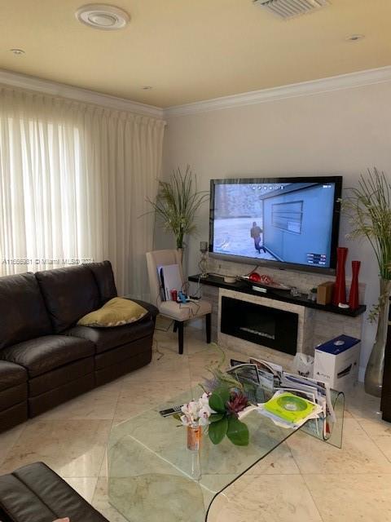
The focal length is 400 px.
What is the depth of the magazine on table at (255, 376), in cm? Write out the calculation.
Edges: (228, 370), (281, 382)
True size across the view ≈ 36.0 cm
Apparent size = √((281 - 228)² + (382 - 370)²) = 54 px
Depth = focal length × true size / apparent size = 400 × 36.0 / 54 = 266.7 cm
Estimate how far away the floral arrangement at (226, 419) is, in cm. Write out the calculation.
Edges: (220, 386), (220, 442)
True size across the view ≈ 28.0 cm
Apparent size = 442 - 386 = 56 px
Depth = focal length × true size / apparent size = 400 × 28.0 / 56 = 200.0 cm
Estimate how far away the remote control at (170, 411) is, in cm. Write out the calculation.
Edges: (159, 414), (181, 409)
True size across the view ≈ 13.3 cm
Apparent size = √((181 - 159)² + (414 - 409)²) = 23 px
Depth = focal length × true size / apparent size = 400 × 13.3 / 23 = 231.3 cm
